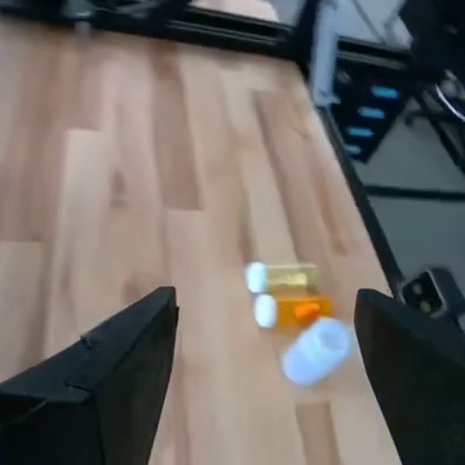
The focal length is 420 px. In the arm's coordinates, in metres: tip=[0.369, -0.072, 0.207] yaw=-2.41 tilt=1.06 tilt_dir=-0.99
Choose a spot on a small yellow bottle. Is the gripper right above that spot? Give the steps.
Small yellow bottle: at (280, 310)
Where the gripper would land: below the picture
Error right in the picture ≈ 0.087 m
Error up in the picture ≈ 0.129 m
Picture right, in the arm's axes = (cos(yaw), sin(yaw)) = (cos(-2.41), sin(-2.41)) = (-0.744, -0.668)
Picture up, in the arm's axes = (-sin(yaw), cos(yaw)) = (0.668, -0.744)
Move = error right × picture right + error up × picture up = 0.087 × (-0.744, -0.668) + 0.129 × (0.668, -0.744) = (0.021, -0.154) m
New position = tip + move = (0.369, -0.072) + (0.021, -0.154) = (0.390, -0.226) m
Distance to move = √(0.021² + (-0.154)²) = 0.155 m
Lined up (within 0.02 m)? 0.155 ≥ 0.02, so no
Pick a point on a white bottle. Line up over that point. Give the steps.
White bottle: at (318, 350)
Where the gripper would land: below the picture
Error right in the picture ≈ 0.095 m
Error up in the picture ≈ 0.072 m
Picture right, in the arm's axes = (cos(yaw), sin(yaw)) = (cos(-2.41), sin(-2.41)) = (-0.744, -0.668)
Picture up, in the arm's axes = (-sin(yaw), cos(yaw)) = (0.668, -0.744)
Move = error right × picture right + error up × picture up = 0.095 × (-0.744, -0.668) + 0.072 × (0.668, -0.744) = (-0.023, -0.117) m
New position = tip + move = (0.369, -0.072) + (-0.023, -0.117) = (0.346, -0.189) m
Distance to move = √((-0.023)² + (-0.117)²) = 0.119 m
Lined up already (within 0.02 m)? 0.119 ≥ 0.02, so no
